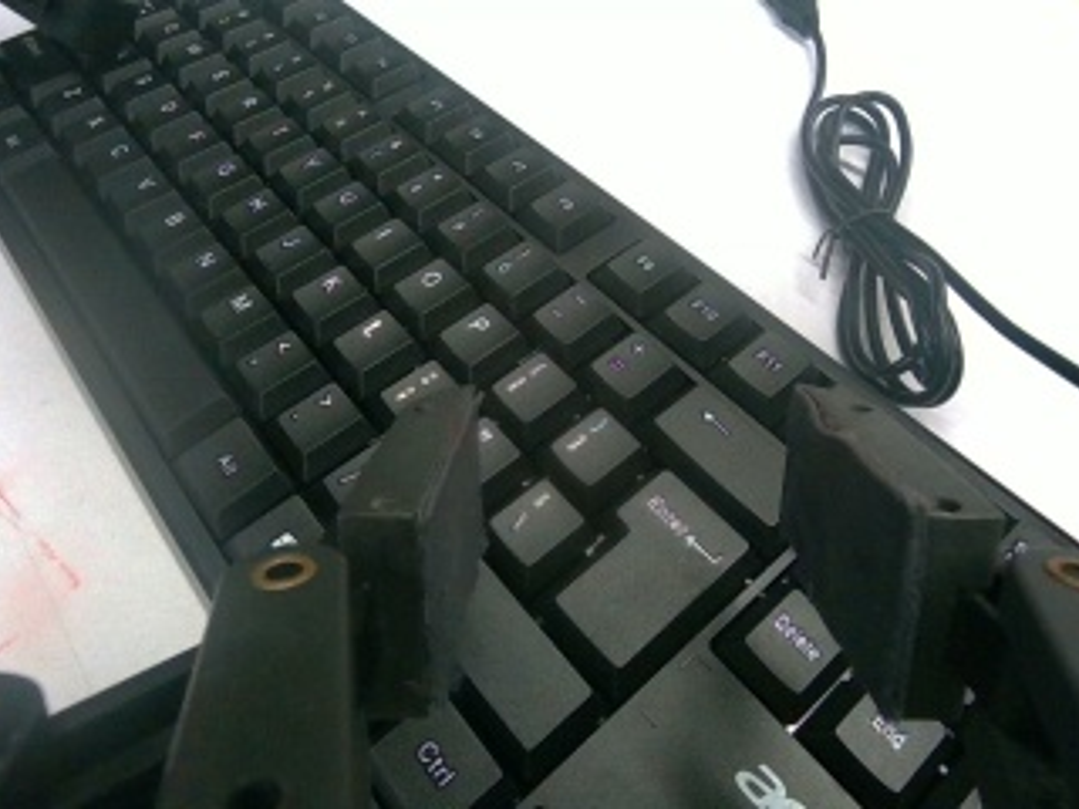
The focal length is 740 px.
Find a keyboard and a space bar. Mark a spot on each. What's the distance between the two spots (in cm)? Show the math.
Keyboard: pixel (308, 247), depth ≈ 17.8 cm
Space bar: pixel (183, 406), depth ≈ 15.5 cm
Gap across the image ≈ 4.3 cm
Depth gap = 17.8 - 15.5 = 2.3 cm
Distance = √(gap across the image² + depth gap²) = √(4.3² + 2.3²) = 4.9 cm
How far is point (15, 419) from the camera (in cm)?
17.6
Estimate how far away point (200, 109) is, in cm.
21.8
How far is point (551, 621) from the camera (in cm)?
12.9
